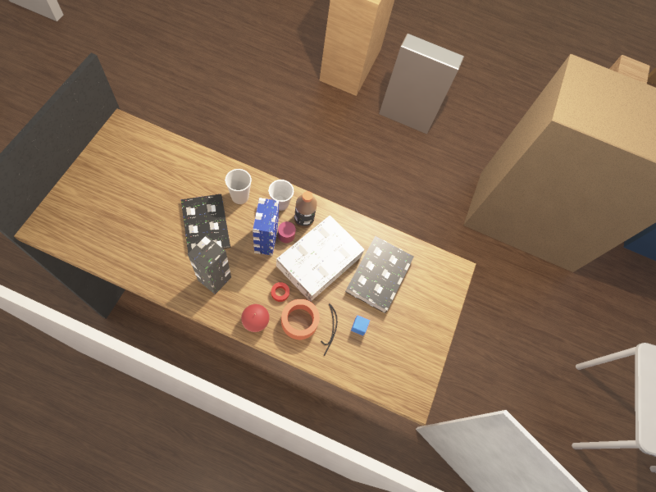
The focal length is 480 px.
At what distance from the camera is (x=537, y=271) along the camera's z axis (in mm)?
2598

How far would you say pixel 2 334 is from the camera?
2161mm

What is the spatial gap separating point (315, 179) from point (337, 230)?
1.241 m

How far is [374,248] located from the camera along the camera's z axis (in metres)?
1.501

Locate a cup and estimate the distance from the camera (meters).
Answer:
(281, 193), 1.556 meters

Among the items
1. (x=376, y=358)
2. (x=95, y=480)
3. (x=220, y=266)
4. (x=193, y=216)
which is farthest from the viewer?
(x=95, y=480)

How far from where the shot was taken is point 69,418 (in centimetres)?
205.5

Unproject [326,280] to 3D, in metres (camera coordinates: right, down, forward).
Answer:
(-0.004, 0.102, 1.407)

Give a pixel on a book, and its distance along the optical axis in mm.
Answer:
(205, 220), 1493 mm

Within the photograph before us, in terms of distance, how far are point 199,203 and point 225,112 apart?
1.434 m

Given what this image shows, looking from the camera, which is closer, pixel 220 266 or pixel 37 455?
pixel 220 266

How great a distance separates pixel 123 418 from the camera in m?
2.079

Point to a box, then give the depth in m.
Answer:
(319, 257), 1.434 m

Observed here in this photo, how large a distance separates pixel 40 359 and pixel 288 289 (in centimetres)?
141.3

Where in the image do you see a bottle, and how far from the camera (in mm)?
(305,210), 1435 mm

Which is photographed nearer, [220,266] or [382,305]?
[220,266]

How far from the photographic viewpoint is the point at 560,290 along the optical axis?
2566 mm

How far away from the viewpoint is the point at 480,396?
2292 millimetres

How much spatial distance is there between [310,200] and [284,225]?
0.132 meters

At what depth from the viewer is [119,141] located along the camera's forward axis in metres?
1.587

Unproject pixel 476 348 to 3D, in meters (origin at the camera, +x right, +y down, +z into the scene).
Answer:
(0.741, 0.512, 2.384)
